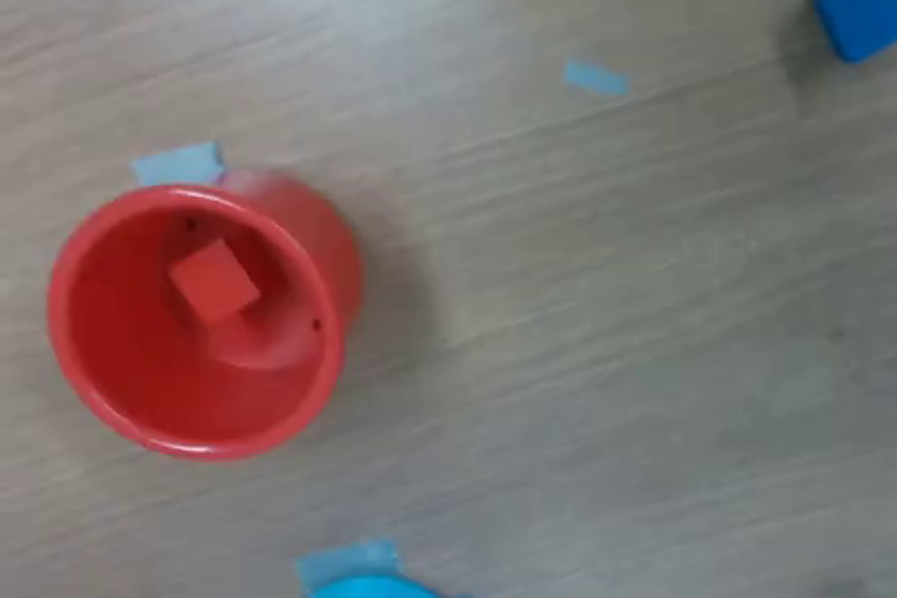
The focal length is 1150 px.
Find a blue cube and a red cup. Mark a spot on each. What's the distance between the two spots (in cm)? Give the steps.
Blue cube: pixel (863, 10), depth ≈ 39.3 cm
Red cup: pixel (203, 303), depth ≈ 42.1 cm
Gap in the image plane ≈ 25.3 cm
Depth gap = 42.1 − 39.3 = 2.8 cm
Total distance = √(gap in the image plane² + depth gap²) = √(25.3² + 2.8²) = 25.5 cm
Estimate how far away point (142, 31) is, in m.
0.423
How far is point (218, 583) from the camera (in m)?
0.498
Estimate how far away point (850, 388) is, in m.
0.465
